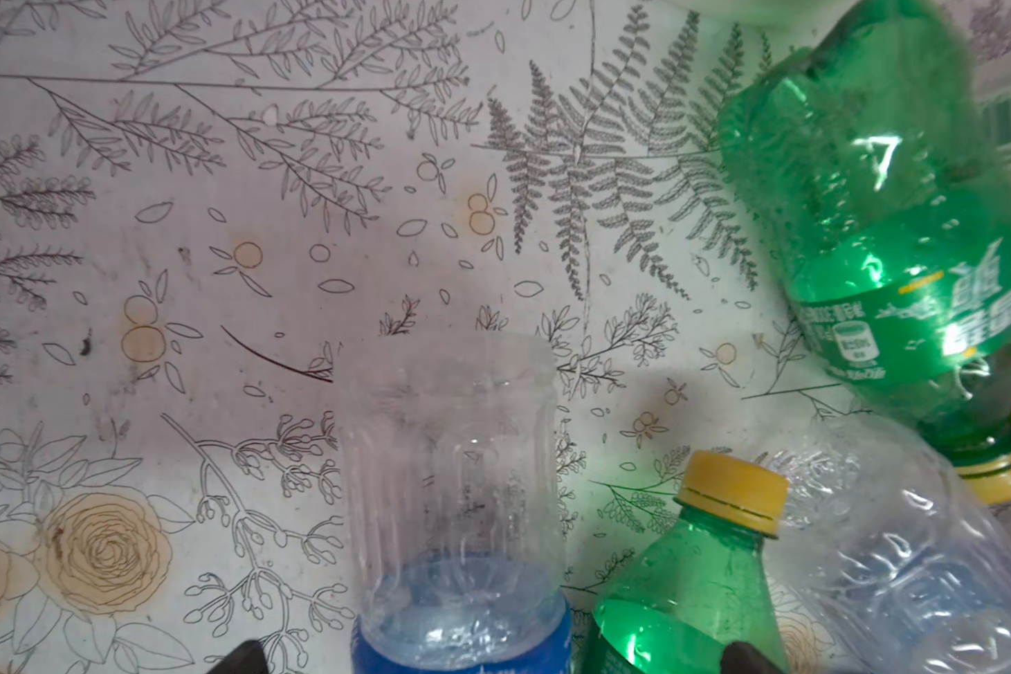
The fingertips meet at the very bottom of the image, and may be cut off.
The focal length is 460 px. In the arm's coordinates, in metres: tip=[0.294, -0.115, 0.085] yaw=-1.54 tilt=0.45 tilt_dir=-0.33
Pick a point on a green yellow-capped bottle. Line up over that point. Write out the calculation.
Green yellow-capped bottle: at (680, 650)
Spot straight below the gripper: (480, 620)
Offset right in the image ≈ 0.060 m
Offset up in the image ≈ -0.019 m
Image right, in the arm's axes = (cos(yaw), sin(yaw)) = (cos(-1.54), sin(-1.54)) = (0.031, -1.000)
Image up, in the arm's axes = (-sin(yaw), cos(yaw)) = (1.000, 0.031)
Move = offset right × image right + offset up × image up = 0.060 × (0.031, -1.000) + (-0.019) × (1.000, 0.031) = (-0.017, -0.061) m
Target = tip + move = (0.294, -0.115) + (-0.017, -0.061) = (0.277, -0.176) m
Distance to move = √((-0.017)² + (-0.061)²) = 0.063 m
Lined up to begin with (within 0.02 m)? 0.063 ≥ 0.02, so no
